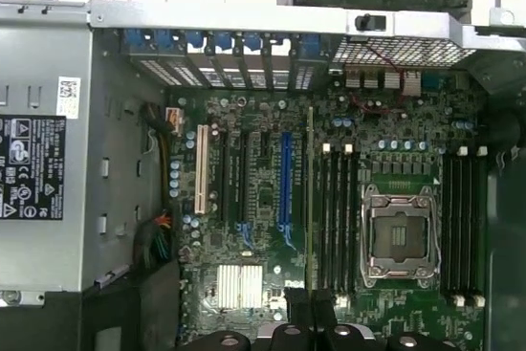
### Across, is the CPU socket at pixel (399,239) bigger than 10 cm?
no

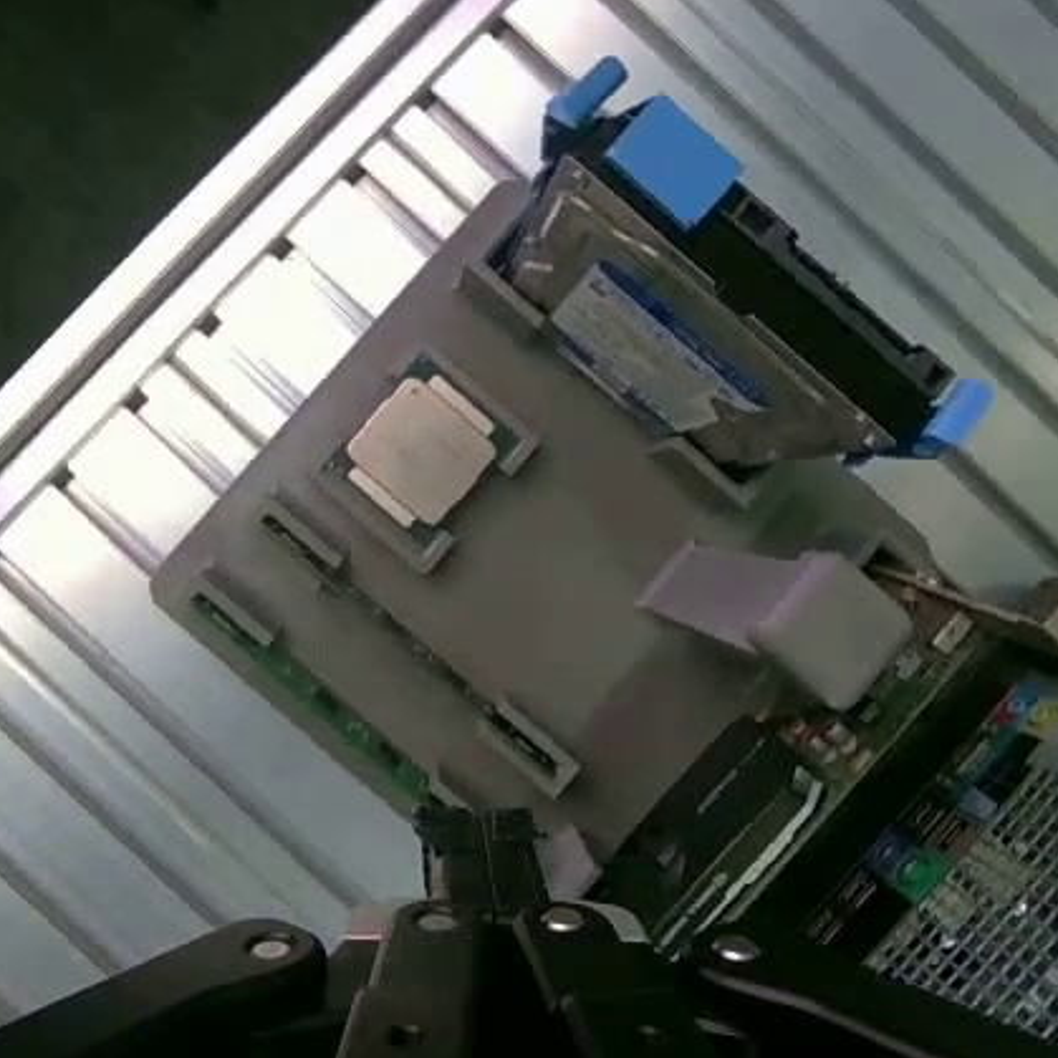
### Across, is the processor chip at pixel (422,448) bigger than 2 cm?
yes

